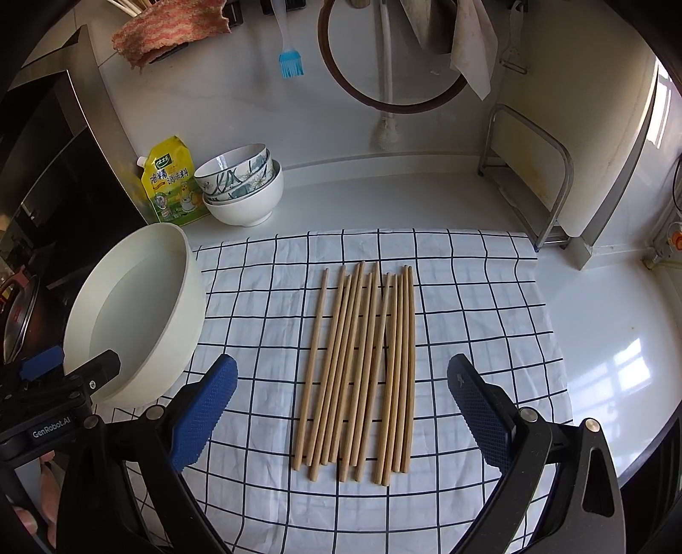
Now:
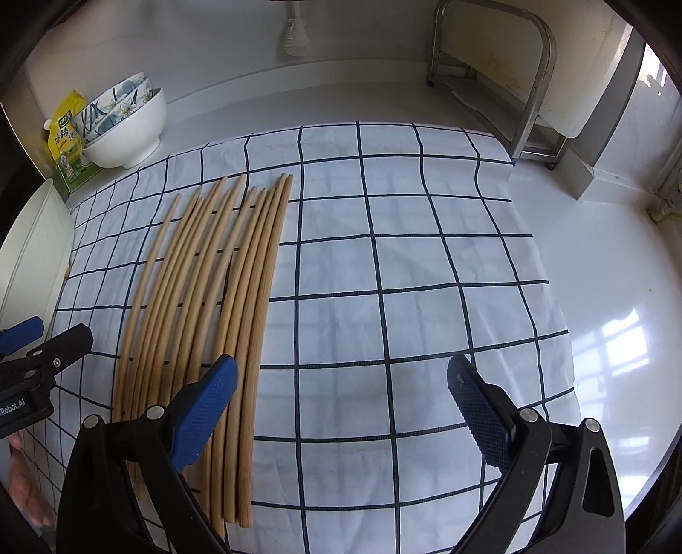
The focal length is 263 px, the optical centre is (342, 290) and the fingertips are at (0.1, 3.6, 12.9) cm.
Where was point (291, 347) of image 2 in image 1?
[428, 372]
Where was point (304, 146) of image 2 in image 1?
[419, 247]
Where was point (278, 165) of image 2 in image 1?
[400, 258]
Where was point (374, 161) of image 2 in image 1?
[459, 260]
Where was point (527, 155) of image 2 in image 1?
[548, 244]
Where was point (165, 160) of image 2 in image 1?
[305, 236]
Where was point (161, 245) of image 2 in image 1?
[324, 306]
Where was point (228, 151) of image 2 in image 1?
[365, 242]
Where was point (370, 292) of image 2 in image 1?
[464, 341]
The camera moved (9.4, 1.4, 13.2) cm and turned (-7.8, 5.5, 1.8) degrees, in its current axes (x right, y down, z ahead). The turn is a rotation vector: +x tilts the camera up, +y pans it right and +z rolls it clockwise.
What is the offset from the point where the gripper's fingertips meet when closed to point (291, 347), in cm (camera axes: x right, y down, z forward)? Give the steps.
In image 1: (428, 372)
Lens distortion: too large to triangulate
Estimated depth ≈ 13.6 cm
Right of the camera = (x − centre x) × depth ÷ focal length = (291 − 342) × 13.6 ÷ 263 = -2.6 cm
Down from the camera = (y − centre y) × depth ÷ focal length = (347 − 290) × 13.6 ÷ 263 = 2.9 cm
Offset = (right, down, depth) − fingertips = (-2.6, 2.9, 13.6) − (0.1, 3.6, 12.9) = (-2.7, -0.7, 0.7) cm
If I closed now, would that point be between the fingertips? maybe
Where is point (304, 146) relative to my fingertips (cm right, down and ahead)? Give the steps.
In image 1: (419, 247)
Lens distortion: too large to triangulate
Estimated depth ≈ 18.4 cm
Right of the camera ≈ -3.0 cm
Down from the camera ≈ -11.4 cm
Offset = (right, down, depth) − fingertips = (-3.0, -11.4, 18.4) − (0.1, 3.6, 12.9) = (-3.1, -15.0, 5.5) cm
If I closed now, would that point be between the fingertips? no
